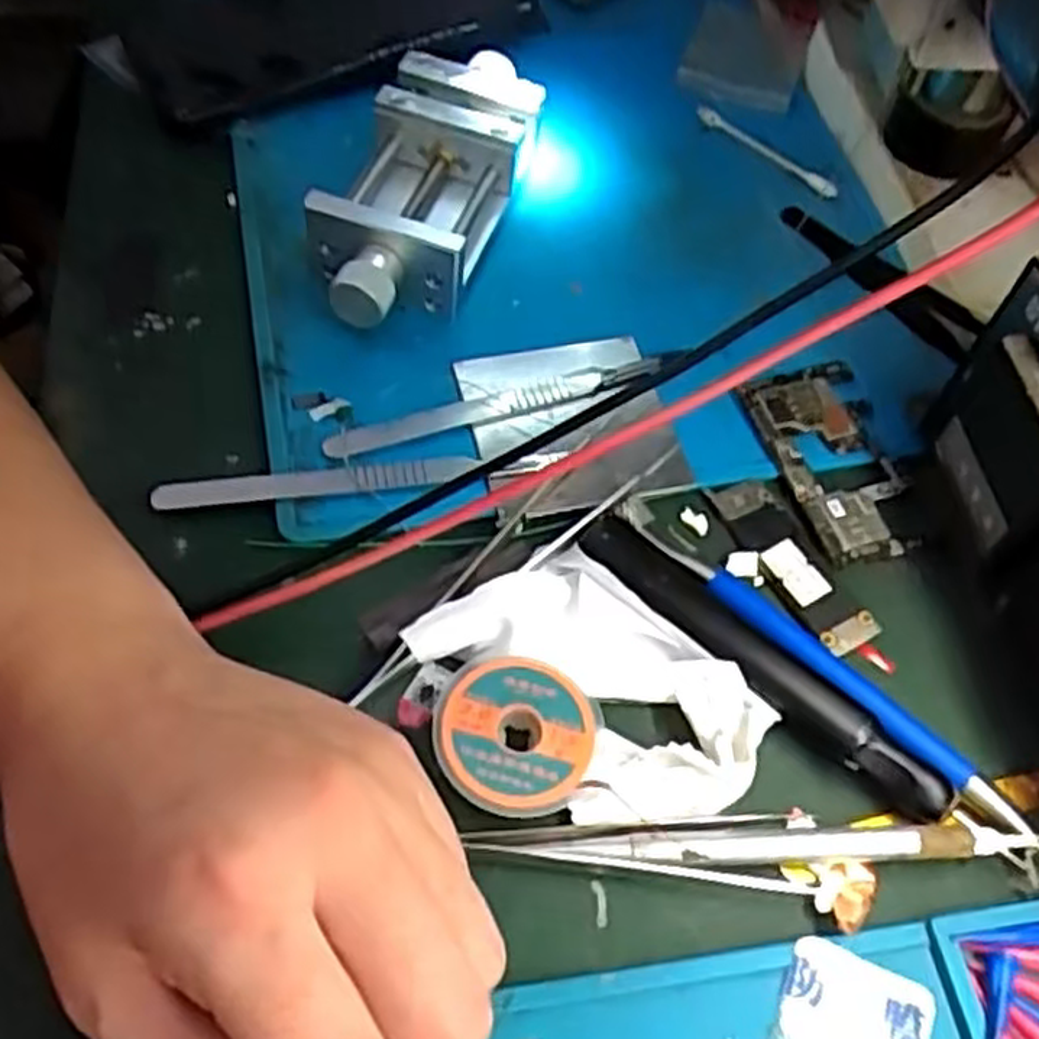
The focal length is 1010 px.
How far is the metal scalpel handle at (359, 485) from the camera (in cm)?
31.7
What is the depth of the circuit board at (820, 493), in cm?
33.7
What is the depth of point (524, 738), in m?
0.268
